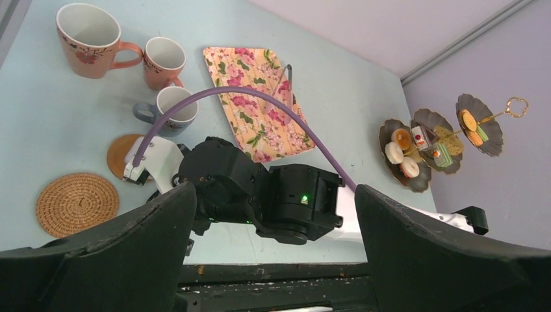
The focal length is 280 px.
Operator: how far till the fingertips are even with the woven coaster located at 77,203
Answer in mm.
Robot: 125 mm.
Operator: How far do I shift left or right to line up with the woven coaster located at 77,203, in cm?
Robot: Left 29.0 cm.
